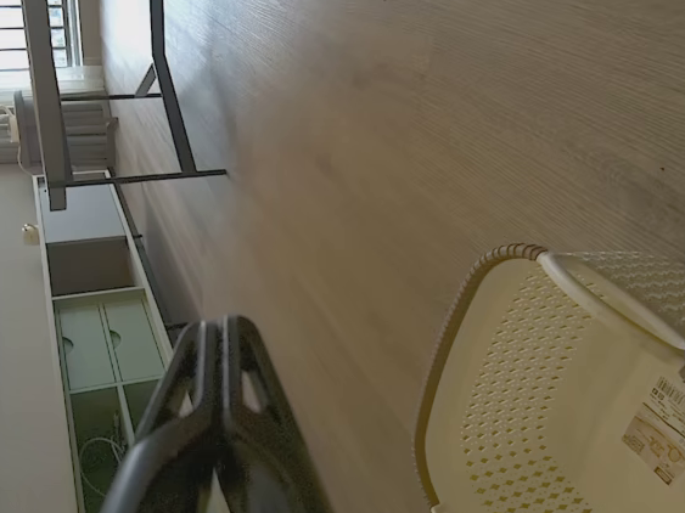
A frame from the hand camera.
(1) At what distance from the camera does point (x=514, y=449) appear? A rough figure will do.
Solution: Roughly 25 inches.
(2) How far does point (x=222, y=91) sit from point (x=495, y=72)? A rough figure will do.
Solution: Roughly 41 inches.
(3) between point (x=495, y=72) and point (x=640, y=492) which is further from camera
Solution: Point (x=495, y=72).
(4) Does point (x=501, y=383) or point (x=299, y=334) sit farther from the camera?
Solution: Point (x=299, y=334).
(5) Now find how far point (x=273, y=249) is from point (x=640, y=492). A rough figure will do.
Solution: Roughly 36 inches.
(6) What distance separates point (x=222, y=91) from the camera? A rough figure will do.
Solution: Roughly 62 inches.
